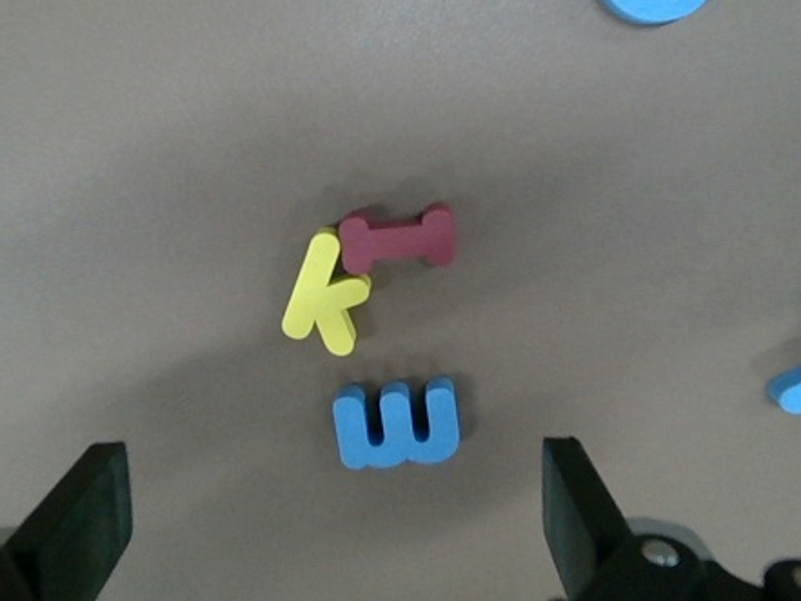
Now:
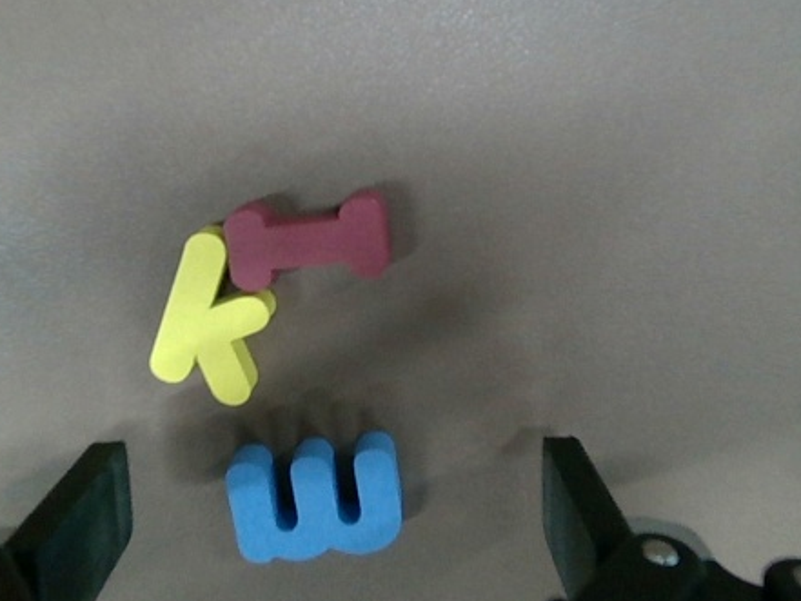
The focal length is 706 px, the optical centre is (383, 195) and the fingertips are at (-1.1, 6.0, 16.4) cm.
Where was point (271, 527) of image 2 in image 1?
[364, 443]
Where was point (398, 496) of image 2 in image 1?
[457, 424]
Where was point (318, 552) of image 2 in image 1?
[398, 462]
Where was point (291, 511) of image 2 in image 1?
[380, 432]
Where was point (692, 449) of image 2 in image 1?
[669, 393]
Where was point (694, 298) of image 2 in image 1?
[673, 285]
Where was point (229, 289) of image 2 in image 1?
[341, 273]
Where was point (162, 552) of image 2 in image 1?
[278, 462]
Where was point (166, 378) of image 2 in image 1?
[293, 336]
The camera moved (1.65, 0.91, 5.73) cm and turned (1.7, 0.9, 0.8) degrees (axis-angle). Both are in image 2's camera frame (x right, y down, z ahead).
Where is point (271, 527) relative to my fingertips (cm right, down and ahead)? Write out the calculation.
In image 1: (364, 443)
Lens distortion: small
Corrected for the turn = (364, 443) rotated by (-1.7, -0.9, -0.8) degrees = (356, 467)
Parallax in x = 356 − 271 = 85 px
Pixels from centre = 356 − 383 = -27 px
Depth = (focal length × move right − pixels from centre × move ahead) ÷ parallax = (706 × 1.65 − (-27) × 5.73) ÷ 85 = (1164.9 − (-154.71)) ÷ 85 = 1319.61 ÷ 85 = 15.5 cm
Right of the camera = (x − centre x) × depth ÷ focal length = (271 − 383) × 15.5 ÷ 706 = -2.5 cm
Down from the camera = (y − centre y) × depth ÷ focal length = (527 − 195) × 15.5 ÷ 706 = 7.3 cm
From the fingertips = (right, down, depth) − fingertips = (-2.5, 7.3, 15.5) − (-1.1, 6.0, 16.4) = (-1.4, 1.3, -0.9) cm
Between the fingers? maybe
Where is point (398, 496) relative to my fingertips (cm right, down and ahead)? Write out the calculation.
In image 1: (457, 424)
Lens distortion: small
Corrected for the turn = (457, 424) rotated by (-1.7, -0.9, -0.8) degrees = (450, 446)
Parallax in x = 450 − 398 = 52 px
Pixels from centre = 450 − 383 = 67 px
Depth = (focal length × move right − pixels from centre × move ahead) ÷ parallax = (706 × 1.65 − 67 × 5.73) ÷ 52 = (1164.9 − 383.91) ÷ 52 = 780.99 ÷ 52 = 15.0 cm
Right of the camera = (x − centre x) × depth ÷ focal length = (398 − 383) × 15.0 ÷ 706 = 0.3 cm
Down from the camera = (y − centre y) × depth ÷ focal length = (496 − 195) × 15.0 ÷ 706 = 6.4 cm
From the fingertips = (right, down, depth) − fingertips = (0.3, 6.4, 15.0) − (-1.1, 6.0, 16.4) = (1.4, 0.4, -1.4) cm
Between the fingers? yes
